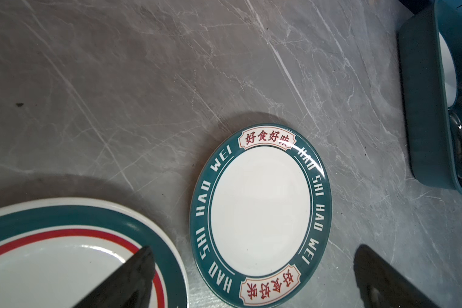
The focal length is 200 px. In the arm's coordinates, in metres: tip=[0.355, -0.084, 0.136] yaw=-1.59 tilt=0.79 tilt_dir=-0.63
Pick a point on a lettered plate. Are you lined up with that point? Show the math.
Lettered plate: at (261, 199)
Going straight down, the gripper lands at: (198, 216)
Gap right in the image ≈ 0.076 m
Gap up in the image ≈ 0.008 m
Image right, in the arm's axes = (cos(yaw), sin(yaw)) = (cos(-1.59), sin(-1.59)) = (-0.019, -1.000)
Image up, in the arm's axes = (-sin(yaw), cos(yaw)) = (1.000, -0.019)
Move = gap right * image right + gap up * image up = 0.076 * (-0.019, -1.000) + 0.008 * (1.000, -0.019) = (0.007, -0.076) m
Goal = tip + move = (0.355, -0.084) + (0.007, -0.076) = (0.362, -0.160) m
Distance to move = sqrt(0.007^2 + (-0.076)^2) = 0.076 m
Lined up (within 0.02 m)? 0.076 >= 0.02, so no
